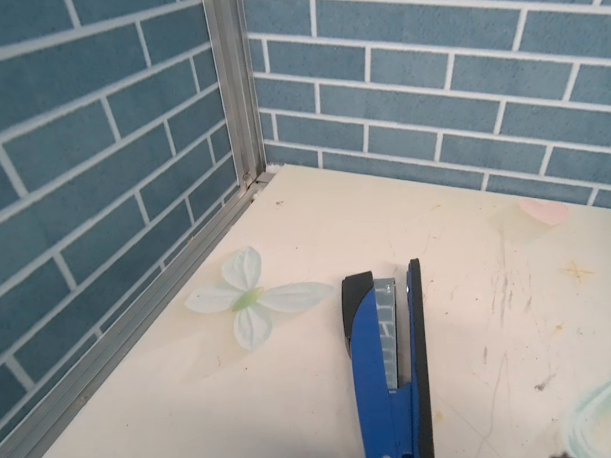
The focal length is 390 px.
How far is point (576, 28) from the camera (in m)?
0.372
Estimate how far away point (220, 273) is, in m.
0.345
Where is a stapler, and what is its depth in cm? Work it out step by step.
Position in the image: (393, 401)
Opposite edges: (354, 386), (428, 380)
Apparent span = sqrt((428 - 354)**2 + (386 - 380)**2) = 74 px
Physical span ~ 4.5 cm
Depth = focal length * physical span / apparent span = 390 * 4.5 / 74 = 23.7 cm
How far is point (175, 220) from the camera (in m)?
0.434
